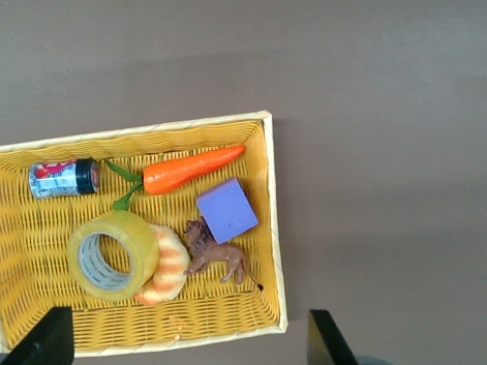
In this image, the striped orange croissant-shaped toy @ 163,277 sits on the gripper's left.
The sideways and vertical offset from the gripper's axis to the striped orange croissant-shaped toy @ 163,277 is 0.063 m to the left and 0.126 m down.
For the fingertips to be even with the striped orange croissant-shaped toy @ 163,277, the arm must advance 0.370 m.
